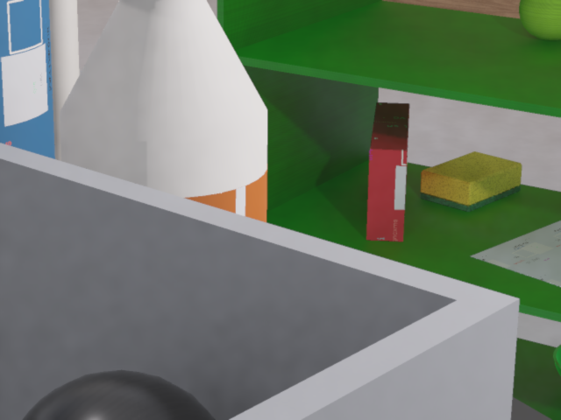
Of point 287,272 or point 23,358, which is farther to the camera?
point 23,358

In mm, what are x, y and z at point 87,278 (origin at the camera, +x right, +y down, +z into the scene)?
(-52, 19, 399)

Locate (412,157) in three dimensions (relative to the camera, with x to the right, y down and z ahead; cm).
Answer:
(26.0, -10.5, 291.2)

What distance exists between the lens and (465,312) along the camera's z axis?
313 millimetres

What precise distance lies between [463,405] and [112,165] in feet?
0.514

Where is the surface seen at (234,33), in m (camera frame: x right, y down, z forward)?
(-0.043, -0.165, 1.382)

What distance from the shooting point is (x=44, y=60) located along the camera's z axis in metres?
0.514

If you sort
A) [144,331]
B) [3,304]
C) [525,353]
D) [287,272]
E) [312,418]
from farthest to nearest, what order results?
[525,353]
[3,304]
[144,331]
[287,272]
[312,418]

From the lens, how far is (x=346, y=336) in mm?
343

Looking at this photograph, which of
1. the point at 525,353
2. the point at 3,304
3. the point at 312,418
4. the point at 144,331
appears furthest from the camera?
the point at 525,353

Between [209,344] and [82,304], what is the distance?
1.84 inches

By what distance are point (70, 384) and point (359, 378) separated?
94 mm

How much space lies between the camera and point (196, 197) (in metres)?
0.432

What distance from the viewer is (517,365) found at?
1581 mm

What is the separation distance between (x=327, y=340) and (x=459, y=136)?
107.79 inches

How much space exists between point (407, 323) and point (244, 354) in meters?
0.053

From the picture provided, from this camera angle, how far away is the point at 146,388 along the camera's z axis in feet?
1.127

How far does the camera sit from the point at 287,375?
0.358m

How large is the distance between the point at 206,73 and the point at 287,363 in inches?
4.32

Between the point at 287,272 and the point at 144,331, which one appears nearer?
the point at 287,272

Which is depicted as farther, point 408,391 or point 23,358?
point 23,358

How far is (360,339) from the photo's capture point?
34.0cm

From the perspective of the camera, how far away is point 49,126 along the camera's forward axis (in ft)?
1.723
